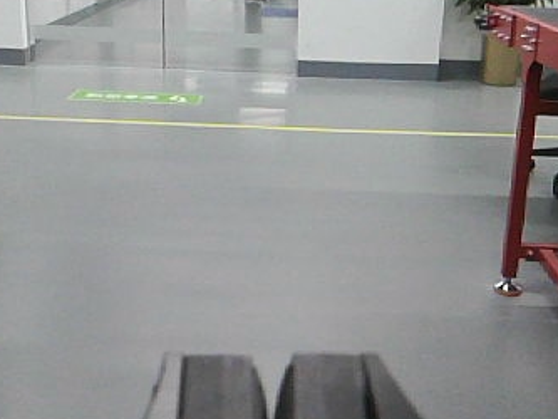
If I'm looking through this camera, how far away is point 181,161?
1: 4.98 m
2: 7.00 m
3: 2.52 m
4: 3.54 m
4
What's the depth of point 443,381 in this frame?
1: 1.92 m
2: 3.16 m
3: 8.60 m
4: 5.21 m
1
point 547,22 or point 77,218 nearer to camera
1: point 547,22
2: point 77,218
1
Which is at a greater distance from the camera, point 483,327 or point 495,19?
1: point 495,19
2: point 483,327
1
